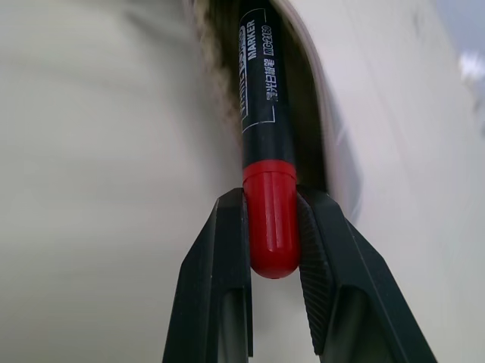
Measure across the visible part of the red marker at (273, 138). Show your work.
Physical size ≈ 1.7 cm
Opposite edges: (243, 140), (293, 138)
Size in pixels = sqrt((293 - 243)^2 + (140 - 138)^2) = 50 px
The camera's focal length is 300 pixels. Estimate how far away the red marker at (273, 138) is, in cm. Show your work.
Distance = focal length * physical size / size in pixels = 300 * 1.7 / 50 = 10.2 cm
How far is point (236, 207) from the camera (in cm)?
8.0
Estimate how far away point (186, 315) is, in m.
0.057
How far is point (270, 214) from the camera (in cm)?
8.5
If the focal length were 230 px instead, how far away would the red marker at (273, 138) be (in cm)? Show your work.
Distance = focal length * physical size / size in pixels = 230 * 1.7 / 50 = 7.8 cm
